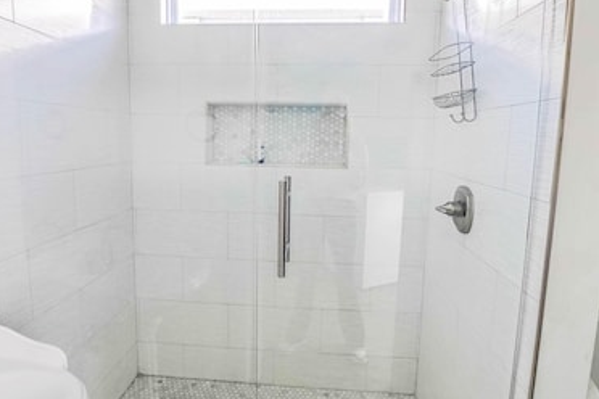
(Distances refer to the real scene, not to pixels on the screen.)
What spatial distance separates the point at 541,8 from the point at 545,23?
0.16ft

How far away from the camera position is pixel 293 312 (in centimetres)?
199

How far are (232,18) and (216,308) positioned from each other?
149cm

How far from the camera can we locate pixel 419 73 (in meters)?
1.75

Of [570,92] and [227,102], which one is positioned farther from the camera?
[227,102]

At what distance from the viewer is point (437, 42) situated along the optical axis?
172 cm

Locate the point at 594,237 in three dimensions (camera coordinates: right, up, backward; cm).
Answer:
(75, -9, -98)

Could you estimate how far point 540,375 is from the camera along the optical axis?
1.09 meters

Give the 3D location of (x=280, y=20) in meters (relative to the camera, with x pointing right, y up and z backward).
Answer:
(-0.09, 0.87, -1.74)

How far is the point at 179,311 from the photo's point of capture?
2.01m

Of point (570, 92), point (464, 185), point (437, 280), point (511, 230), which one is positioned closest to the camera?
point (570, 92)

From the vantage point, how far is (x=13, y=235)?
3.97ft

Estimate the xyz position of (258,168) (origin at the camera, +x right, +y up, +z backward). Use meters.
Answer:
(-0.21, 0.17, -1.89)

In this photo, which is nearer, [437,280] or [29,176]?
[29,176]

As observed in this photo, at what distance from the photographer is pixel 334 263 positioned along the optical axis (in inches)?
76.6

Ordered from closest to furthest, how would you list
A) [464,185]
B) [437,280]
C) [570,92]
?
[570,92] < [464,185] < [437,280]

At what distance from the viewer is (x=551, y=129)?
970 millimetres

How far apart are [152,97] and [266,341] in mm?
1397

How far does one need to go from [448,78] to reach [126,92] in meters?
1.52

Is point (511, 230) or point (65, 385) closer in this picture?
point (65, 385)

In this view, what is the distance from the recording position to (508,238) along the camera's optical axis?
1172mm

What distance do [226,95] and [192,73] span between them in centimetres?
20

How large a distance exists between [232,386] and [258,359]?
0.62ft
